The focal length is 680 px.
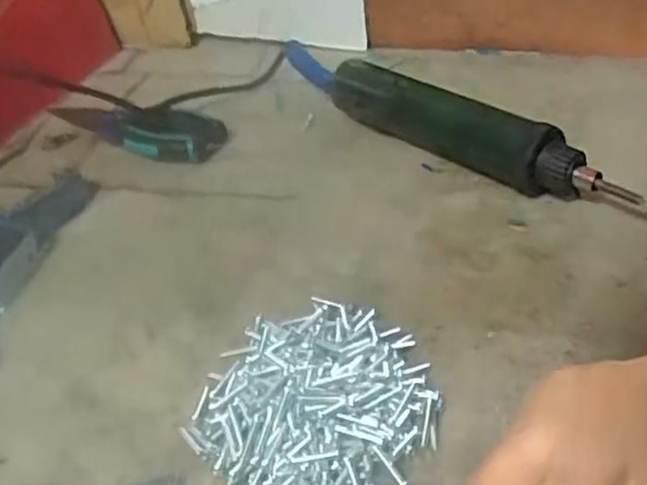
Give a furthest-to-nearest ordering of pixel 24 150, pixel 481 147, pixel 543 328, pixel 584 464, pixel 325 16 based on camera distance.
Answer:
pixel 325 16 → pixel 24 150 → pixel 481 147 → pixel 543 328 → pixel 584 464

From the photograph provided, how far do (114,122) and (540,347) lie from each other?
0.368 meters

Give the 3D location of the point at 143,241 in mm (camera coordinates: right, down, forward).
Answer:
(-107, 2, 453)

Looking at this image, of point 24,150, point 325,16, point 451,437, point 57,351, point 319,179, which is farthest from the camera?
point 325,16

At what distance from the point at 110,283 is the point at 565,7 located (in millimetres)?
397

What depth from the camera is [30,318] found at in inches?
16.24

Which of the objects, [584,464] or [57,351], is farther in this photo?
[57,351]

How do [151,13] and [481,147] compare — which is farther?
[151,13]

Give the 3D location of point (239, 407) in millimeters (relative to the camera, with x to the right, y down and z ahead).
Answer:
(-37, 77, 319)

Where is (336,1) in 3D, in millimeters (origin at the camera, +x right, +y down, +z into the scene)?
(16, -202, 617)

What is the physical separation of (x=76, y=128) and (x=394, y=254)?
0.977 feet

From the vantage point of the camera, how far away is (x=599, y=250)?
1.221 ft

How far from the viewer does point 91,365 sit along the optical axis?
374 millimetres

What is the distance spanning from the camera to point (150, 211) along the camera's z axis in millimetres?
477

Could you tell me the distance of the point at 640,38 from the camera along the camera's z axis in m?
0.539

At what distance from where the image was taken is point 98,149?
537 mm

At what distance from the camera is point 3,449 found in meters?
0.342

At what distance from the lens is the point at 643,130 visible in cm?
46.9

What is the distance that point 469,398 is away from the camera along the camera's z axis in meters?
0.312

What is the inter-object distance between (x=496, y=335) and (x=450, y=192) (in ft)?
0.445

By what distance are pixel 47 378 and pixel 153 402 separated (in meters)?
0.063

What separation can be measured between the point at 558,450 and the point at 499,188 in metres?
0.294

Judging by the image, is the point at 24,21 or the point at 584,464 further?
the point at 24,21
